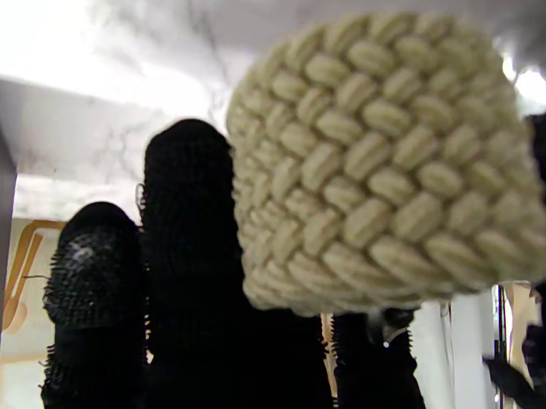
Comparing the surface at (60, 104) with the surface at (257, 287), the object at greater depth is the surface at (60, 104).
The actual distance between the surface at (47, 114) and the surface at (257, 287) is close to 14.3 centimetres.
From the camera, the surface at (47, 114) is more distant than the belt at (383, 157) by 10.8 centimetres.
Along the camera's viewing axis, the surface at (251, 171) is 6.8 centimetres out.
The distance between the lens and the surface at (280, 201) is 6.3 centimetres.
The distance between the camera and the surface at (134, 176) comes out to 26.3 centimetres.
